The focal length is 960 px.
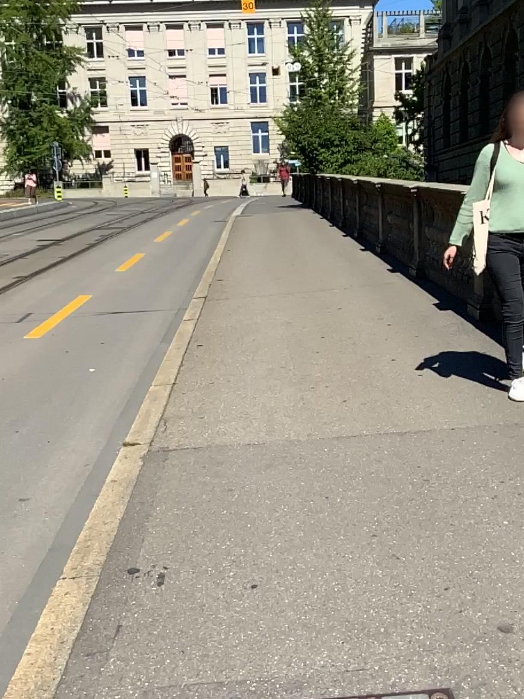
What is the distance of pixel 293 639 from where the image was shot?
2848 millimetres

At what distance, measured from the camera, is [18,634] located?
3092 millimetres

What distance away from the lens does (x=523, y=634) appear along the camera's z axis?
2.76 m

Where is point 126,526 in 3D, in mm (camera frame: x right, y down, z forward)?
(-552, 723, 3916)

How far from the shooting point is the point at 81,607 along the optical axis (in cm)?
322

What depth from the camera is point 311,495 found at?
4142 mm

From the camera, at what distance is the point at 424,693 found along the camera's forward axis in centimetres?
249

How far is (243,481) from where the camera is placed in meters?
4.38

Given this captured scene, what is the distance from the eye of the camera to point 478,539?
3.51 m

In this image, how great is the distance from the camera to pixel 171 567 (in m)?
3.48
